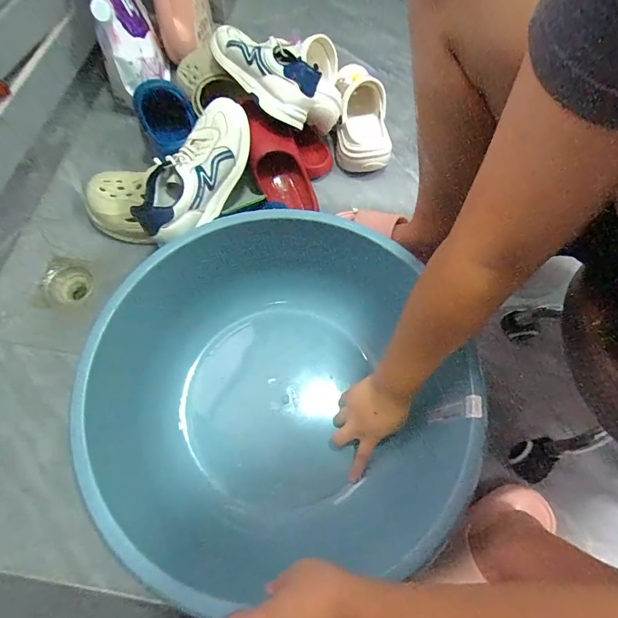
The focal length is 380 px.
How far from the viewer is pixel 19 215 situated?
66.9 cm

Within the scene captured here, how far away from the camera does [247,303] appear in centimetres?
58.7

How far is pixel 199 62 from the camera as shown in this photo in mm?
752

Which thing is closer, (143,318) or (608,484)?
(143,318)

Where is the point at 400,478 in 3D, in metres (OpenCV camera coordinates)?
(0.129, 0.241, 0.534)

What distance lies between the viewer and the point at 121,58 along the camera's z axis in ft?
2.354

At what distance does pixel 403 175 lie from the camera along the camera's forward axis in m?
0.772

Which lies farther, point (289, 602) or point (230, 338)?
point (230, 338)

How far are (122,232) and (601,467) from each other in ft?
2.806

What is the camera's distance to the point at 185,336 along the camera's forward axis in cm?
55.2

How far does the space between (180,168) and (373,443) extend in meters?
0.487

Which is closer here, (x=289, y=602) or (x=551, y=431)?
(x=289, y=602)

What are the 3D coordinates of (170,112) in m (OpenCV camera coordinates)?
(-0.254, -0.362, 0.693)

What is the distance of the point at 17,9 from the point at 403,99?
869mm

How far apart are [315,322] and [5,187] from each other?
1.902 feet

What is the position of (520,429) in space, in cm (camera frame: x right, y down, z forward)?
(31.8, 18.0, 56.5)

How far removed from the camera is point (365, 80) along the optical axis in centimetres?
71.4

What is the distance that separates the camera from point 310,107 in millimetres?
624

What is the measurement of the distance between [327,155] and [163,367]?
0.508 m

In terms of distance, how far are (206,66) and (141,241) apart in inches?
15.04

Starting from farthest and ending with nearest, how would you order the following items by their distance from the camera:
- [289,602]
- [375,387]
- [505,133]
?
[375,387] > [289,602] > [505,133]

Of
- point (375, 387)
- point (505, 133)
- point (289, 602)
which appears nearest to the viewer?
point (505, 133)

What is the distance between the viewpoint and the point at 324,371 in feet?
2.044
